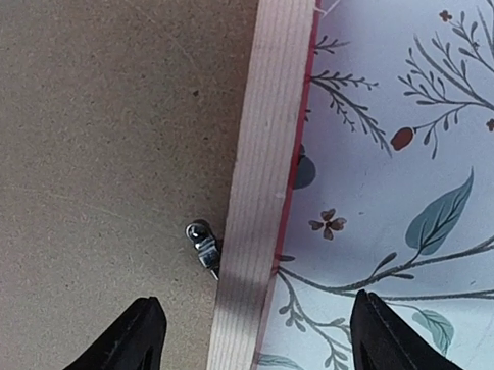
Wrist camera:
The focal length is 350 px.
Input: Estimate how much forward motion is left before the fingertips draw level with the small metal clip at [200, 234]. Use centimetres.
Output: Approximately 2.9 cm.
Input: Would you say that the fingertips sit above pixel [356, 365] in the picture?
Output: Yes.
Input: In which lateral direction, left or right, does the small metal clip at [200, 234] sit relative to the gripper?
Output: Left.
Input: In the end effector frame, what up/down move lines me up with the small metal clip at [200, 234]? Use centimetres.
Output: 0.7 cm up.
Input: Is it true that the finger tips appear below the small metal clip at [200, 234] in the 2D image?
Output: Yes.
